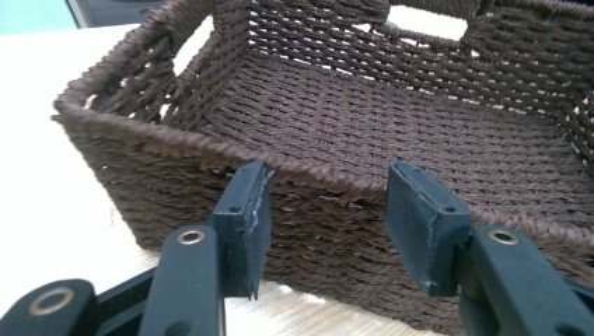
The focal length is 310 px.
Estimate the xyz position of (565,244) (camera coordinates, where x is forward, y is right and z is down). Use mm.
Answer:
(107, 95, 27)

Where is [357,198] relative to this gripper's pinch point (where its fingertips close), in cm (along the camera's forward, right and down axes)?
(0.5, 1.4, 0.4)

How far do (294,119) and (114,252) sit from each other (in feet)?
0.611

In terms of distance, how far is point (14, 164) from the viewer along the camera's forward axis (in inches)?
9.35

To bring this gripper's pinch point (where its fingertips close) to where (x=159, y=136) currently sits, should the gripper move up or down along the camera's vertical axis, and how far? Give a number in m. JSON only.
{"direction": "up", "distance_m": 0.022}

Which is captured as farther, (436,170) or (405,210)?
(436,170)

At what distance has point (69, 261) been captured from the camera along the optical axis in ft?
0.646

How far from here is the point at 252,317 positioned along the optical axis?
19.0 centimetres

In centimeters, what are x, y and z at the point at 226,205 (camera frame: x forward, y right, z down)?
(7.7, -1.8, 0.9)

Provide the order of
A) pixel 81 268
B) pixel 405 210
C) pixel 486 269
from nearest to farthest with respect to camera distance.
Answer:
pixel 486 269 → pixel 405 210 → pixel 81 268

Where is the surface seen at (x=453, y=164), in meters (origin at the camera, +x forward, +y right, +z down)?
(0.286, 0.147, -0.004)

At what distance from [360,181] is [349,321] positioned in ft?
0.402

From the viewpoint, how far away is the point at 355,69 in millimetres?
357

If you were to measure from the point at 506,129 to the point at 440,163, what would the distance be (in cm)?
10.8

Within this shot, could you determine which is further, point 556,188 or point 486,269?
point 556,188

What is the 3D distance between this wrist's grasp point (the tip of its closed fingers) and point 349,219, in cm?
3.4

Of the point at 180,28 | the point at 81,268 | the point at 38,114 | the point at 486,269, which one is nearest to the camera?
the point at 486,269

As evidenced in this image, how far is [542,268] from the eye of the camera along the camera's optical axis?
0.058m

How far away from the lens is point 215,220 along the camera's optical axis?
0.241 ft

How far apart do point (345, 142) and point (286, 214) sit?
15.2 cm

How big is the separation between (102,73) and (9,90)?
0.694 feet

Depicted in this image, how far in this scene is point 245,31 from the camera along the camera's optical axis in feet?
1.134

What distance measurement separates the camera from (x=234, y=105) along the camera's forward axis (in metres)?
0.300

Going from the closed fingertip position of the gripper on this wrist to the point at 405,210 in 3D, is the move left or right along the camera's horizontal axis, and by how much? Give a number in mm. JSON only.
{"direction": "right", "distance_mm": 22}

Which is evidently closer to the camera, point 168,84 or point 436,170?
point 168,84

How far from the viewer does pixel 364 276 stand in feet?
0.561

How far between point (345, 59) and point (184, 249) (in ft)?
1.090
